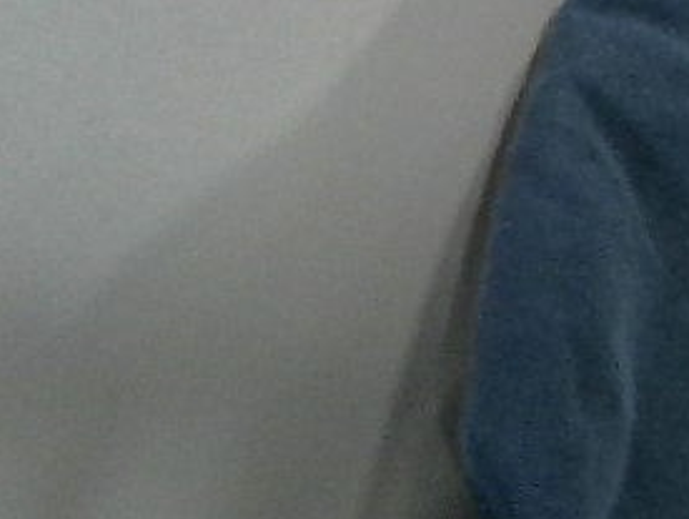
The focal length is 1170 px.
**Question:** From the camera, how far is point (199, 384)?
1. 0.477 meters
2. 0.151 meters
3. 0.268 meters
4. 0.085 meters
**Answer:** 2

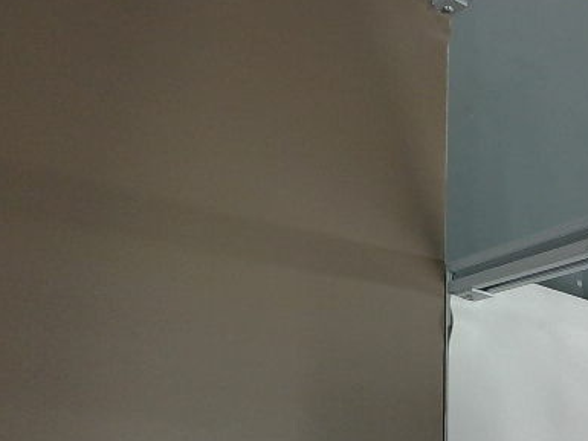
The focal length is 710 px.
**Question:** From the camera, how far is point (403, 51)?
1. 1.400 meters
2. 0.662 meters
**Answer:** 2

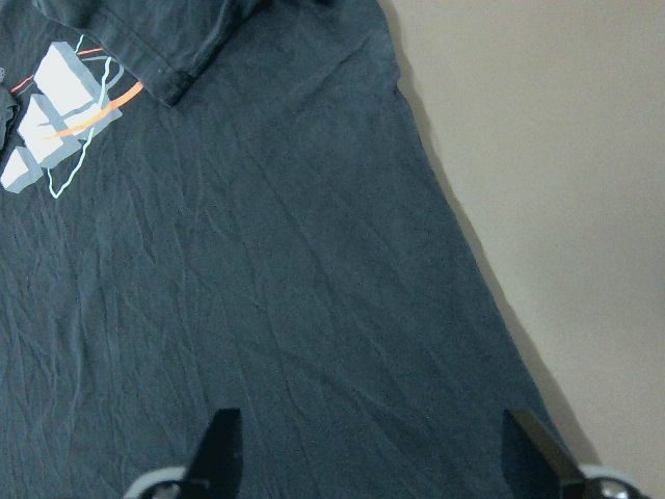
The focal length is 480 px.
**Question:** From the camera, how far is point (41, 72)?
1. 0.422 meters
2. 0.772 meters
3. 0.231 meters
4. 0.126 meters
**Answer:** 1

